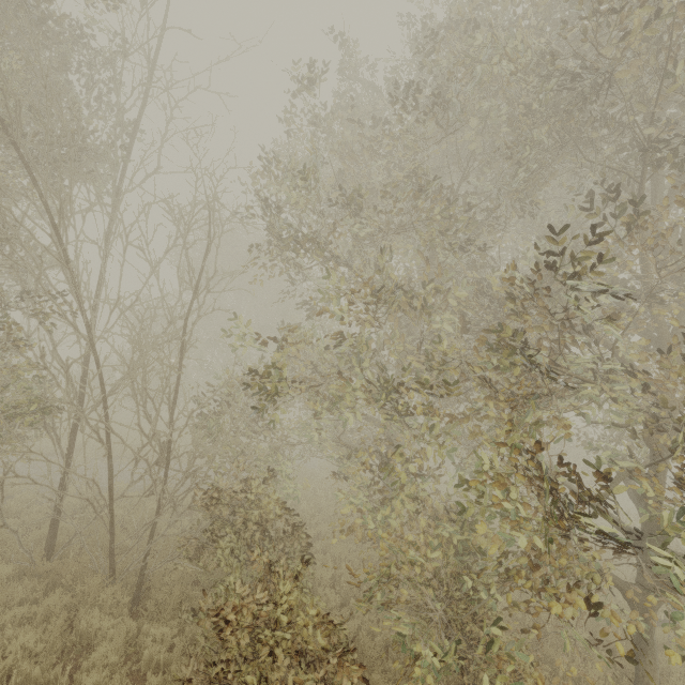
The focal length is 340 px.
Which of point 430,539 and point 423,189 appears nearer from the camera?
point 430,539

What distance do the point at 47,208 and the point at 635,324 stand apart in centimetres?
1129

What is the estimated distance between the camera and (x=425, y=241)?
22.0 feet

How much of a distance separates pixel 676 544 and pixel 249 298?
948 inches

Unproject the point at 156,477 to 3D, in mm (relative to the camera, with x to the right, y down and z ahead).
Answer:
(-3636, 2651, 6707)

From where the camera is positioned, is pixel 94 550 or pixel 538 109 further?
pixel 94 550

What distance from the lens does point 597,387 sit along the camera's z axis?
4973 millimetres

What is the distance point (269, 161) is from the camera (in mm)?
7250

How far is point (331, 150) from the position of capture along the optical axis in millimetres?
8516

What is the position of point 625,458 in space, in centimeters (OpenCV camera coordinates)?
(595, 244, 720)

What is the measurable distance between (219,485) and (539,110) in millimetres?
8767

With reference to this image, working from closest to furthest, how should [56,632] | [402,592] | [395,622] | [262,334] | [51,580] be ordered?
1. [395,622]
2. [402,592]
3. [56,632]
4. [51,580]
5. [262,334]

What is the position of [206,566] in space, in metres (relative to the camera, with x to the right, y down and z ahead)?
(-2.63, 4.32, 6.59)

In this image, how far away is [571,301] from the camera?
11.5 ft

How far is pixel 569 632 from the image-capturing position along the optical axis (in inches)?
287

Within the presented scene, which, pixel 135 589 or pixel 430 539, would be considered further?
pixel 135 589

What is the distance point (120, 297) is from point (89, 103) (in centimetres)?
531

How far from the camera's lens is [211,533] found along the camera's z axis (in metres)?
6.43

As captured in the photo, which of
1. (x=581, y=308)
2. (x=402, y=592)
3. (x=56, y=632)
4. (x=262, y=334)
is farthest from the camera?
(x=262, y=334)

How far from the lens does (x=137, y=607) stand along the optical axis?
21.8 ft

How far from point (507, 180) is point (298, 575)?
804cm

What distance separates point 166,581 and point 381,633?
15.3 ft

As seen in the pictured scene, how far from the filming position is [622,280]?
7.64 meters
